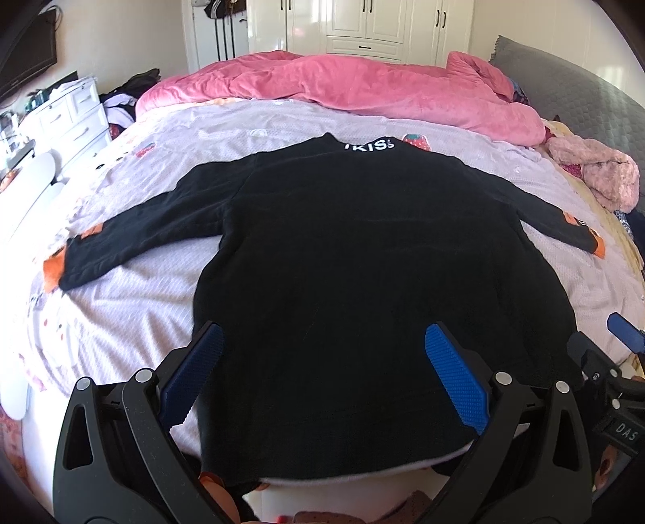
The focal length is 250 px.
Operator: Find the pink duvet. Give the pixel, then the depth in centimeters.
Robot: column 343, row 89, 52.2 centimetres
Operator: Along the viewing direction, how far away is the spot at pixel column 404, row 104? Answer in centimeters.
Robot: 47.9
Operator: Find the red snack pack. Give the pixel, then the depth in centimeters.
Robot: no red snack pack in view
